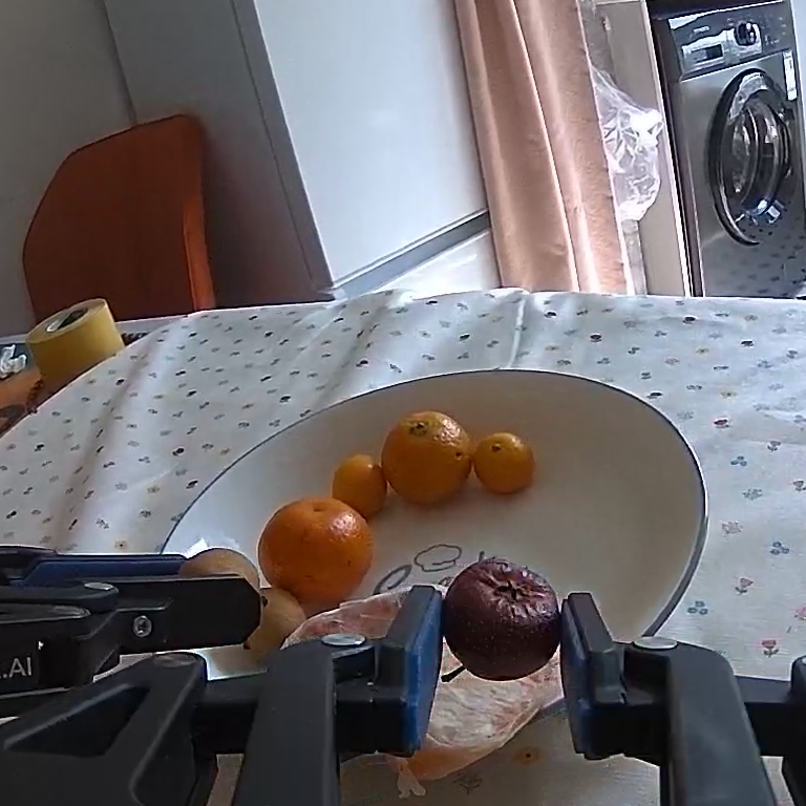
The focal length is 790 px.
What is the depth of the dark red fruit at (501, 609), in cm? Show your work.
True size ~ 2.1 cm
Edge pixels: (501, 559), (501, 680)
Size in pixels = 680 - 559 = 121 px
Depth = focal length * true size / size in pixels = 790 * 2.1 / 121 = 13.7 cm
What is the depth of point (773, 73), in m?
1.76
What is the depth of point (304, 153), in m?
1.01
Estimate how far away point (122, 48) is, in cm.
119.7
